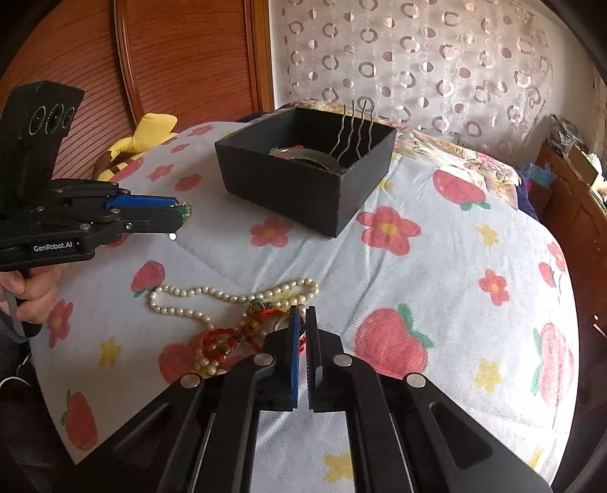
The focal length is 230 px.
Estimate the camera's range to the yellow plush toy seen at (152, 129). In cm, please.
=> 50.4 cm, roughly.
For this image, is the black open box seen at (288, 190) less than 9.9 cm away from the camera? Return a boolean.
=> False
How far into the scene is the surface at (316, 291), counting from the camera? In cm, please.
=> 14.8 cm from the camera.
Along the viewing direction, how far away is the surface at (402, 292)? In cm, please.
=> The depth is 14.7 cm.
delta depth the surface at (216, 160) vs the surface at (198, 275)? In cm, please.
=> Close to 11.5 cm.
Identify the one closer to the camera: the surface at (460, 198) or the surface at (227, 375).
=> The surface at (227, 375) is in front.
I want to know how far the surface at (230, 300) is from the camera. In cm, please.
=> It's about 14.7 cm away.
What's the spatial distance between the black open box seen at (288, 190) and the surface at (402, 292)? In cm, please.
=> Roughly 10.9 cm in a straight line.
